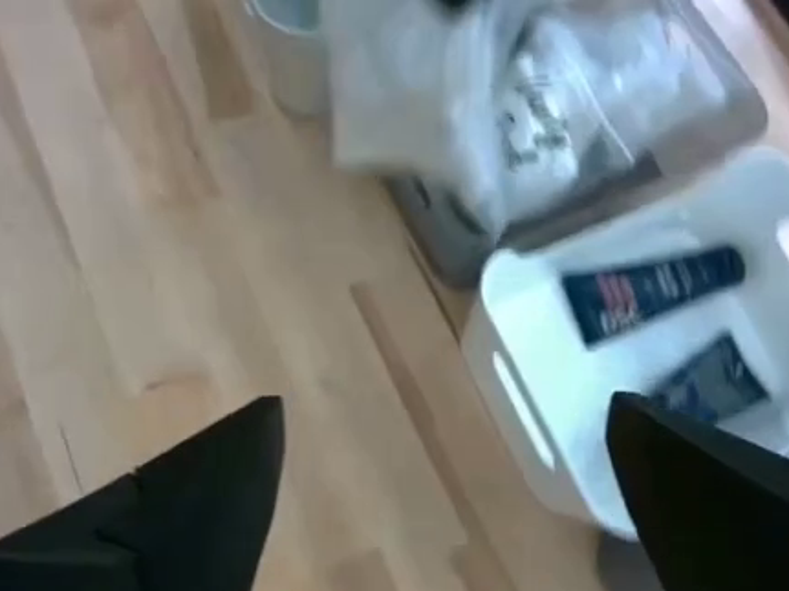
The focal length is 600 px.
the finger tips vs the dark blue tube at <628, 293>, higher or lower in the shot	Lower.
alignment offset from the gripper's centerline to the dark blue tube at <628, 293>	0.120 meters to the right, then 0.049 meters down.
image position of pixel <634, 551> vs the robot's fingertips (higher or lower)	Lower.
